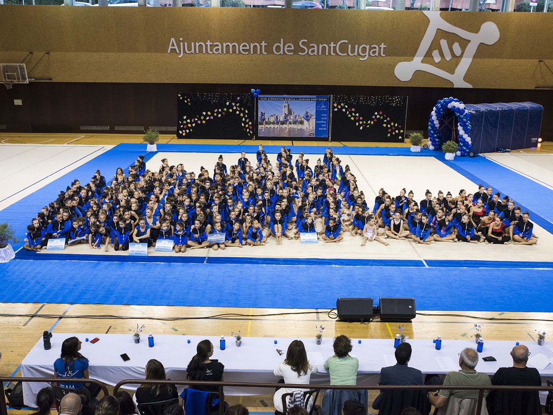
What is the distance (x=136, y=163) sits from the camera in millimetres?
16456

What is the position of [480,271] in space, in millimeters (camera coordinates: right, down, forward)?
(4368, 1379, 10183)

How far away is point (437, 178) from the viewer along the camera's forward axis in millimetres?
17672

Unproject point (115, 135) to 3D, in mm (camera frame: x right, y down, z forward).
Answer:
(-8748, -3903, 25806)

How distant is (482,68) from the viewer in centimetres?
2448

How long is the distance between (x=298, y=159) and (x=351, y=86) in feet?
34.2

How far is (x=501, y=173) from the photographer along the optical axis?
61.0 ft

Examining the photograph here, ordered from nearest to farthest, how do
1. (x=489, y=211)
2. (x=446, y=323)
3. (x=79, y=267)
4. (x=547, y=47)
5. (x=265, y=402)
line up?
(x=265, y=402), (x=446, y=323), (x=79, y=267), (x=489, y=211), (x=547, y=47)

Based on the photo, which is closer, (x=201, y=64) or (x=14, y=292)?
(x=14, y=292)

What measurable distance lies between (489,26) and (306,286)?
2063 centimetres

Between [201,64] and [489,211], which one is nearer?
[489,211]

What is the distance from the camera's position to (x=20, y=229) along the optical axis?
1196 centimetres

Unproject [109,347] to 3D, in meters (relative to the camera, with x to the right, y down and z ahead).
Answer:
(-2.18, 1.82, 6.19)

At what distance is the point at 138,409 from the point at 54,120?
81.2 feet

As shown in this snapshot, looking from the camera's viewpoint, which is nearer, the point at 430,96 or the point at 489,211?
the point at 489,211

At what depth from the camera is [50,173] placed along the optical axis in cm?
1753

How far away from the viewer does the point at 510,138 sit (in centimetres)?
2276

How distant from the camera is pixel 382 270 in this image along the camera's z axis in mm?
10146

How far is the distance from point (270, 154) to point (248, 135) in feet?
14.5

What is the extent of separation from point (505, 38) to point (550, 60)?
265 cm

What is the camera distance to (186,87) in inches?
992

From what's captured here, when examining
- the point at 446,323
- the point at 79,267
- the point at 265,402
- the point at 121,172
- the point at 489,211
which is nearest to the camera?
the point at 265,402

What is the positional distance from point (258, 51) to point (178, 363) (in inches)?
825
